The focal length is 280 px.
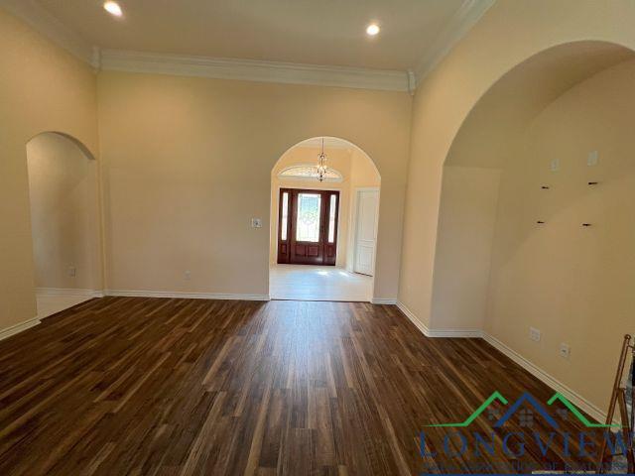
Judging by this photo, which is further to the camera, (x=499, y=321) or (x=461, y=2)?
(x=499, y=321)

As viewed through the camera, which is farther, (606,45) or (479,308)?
(479,308)

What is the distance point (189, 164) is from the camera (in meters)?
4.32

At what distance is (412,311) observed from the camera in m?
3.99

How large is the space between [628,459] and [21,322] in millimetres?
5189

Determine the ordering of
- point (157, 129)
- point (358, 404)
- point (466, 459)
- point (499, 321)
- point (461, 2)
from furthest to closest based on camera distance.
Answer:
point (157, 129), point (499, 321), point (461, 2), point (358, 404), point (466, 459)

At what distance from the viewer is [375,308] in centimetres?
439

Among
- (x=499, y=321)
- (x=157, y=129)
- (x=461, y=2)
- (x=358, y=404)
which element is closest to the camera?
(x=358, y=404)

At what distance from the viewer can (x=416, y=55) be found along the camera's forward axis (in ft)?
12.2

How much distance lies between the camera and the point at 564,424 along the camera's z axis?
2035 mm

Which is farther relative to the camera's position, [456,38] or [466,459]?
[456,38]

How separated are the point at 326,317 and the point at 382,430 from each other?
6.75 ft

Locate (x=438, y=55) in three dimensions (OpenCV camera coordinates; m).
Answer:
(1.50, -2.28, 3.47)

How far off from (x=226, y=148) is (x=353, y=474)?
4.18 m

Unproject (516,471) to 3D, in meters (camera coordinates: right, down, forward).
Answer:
(1.16, 1.37, 1.63)

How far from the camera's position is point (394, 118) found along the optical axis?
4324 mm

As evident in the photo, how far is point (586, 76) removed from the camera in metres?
2.28

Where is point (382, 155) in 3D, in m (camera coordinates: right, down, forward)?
(1.02, -1.30, 4.38)

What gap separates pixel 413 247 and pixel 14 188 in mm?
4869

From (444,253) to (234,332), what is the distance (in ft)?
8.90

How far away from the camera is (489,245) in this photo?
3.39 meters

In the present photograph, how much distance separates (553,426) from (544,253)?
58.4 inches

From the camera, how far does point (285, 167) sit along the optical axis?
780 cm
